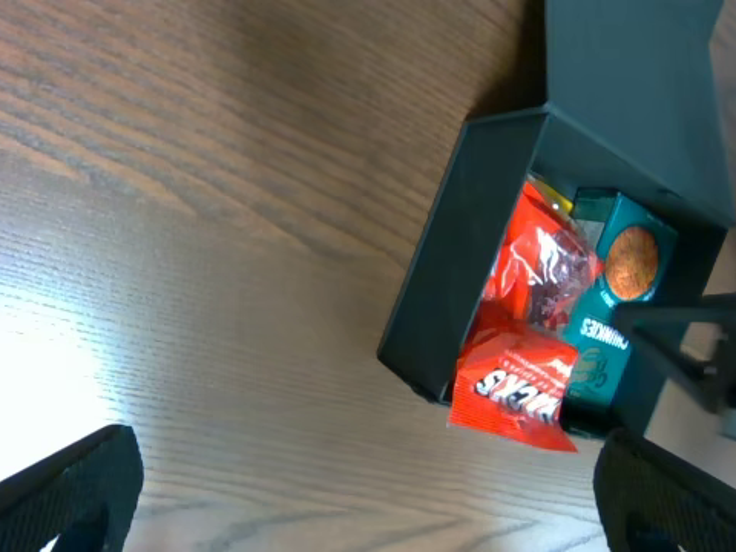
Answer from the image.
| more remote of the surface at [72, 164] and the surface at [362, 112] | the surface at [362, 112] |
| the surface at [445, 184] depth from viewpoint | 354 mm |
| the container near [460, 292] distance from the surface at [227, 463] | 193 mm |
